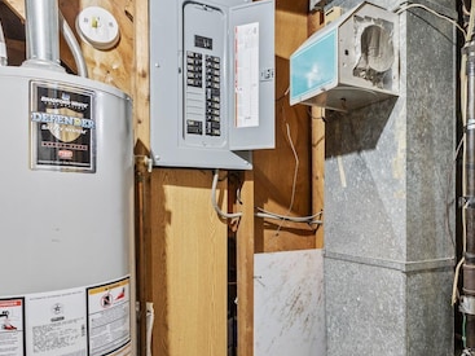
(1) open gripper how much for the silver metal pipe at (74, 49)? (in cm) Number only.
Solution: 3
